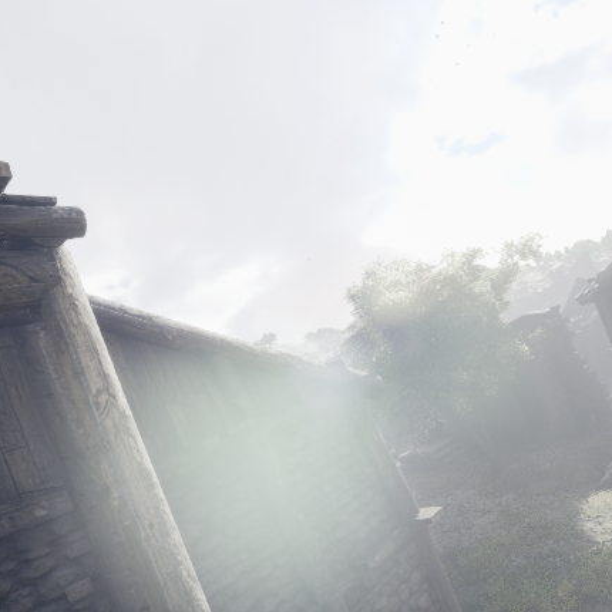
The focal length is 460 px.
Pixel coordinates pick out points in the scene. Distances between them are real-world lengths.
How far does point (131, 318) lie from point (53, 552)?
10.3 ft

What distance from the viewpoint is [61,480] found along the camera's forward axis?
5937 millimetres

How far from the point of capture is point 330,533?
7531 millimetres

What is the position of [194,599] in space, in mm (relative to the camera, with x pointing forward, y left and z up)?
(4070, 973, -2632)

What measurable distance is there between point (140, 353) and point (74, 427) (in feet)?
4.63

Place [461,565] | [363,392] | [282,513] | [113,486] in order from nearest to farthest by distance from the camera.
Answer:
[113,486] → [282,513] → [363,392] → [461,565]

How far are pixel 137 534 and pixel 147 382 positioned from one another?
10.4 feet

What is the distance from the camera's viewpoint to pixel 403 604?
765cm

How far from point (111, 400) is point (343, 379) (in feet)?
17.4

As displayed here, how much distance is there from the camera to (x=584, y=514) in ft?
41.4

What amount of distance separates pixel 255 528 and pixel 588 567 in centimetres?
803

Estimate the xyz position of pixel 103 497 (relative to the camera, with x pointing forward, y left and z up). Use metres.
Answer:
(5.97, 2.51, -2.44)

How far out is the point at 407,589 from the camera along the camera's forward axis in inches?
308

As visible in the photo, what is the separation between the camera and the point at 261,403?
7.98m

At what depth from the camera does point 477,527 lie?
1470cm

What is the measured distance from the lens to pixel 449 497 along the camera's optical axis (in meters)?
18.9

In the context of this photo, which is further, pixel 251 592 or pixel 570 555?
pixel 570 555

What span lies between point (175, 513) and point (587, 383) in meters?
24.7

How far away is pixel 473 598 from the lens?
422 inches

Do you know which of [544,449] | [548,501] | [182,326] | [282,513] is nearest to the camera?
[282,513]

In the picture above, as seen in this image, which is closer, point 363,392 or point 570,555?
point 363,392

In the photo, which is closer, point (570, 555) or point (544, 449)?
point (570, 555)

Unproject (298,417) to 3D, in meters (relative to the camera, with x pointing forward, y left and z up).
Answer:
(8.11, 0.10, -2.03)
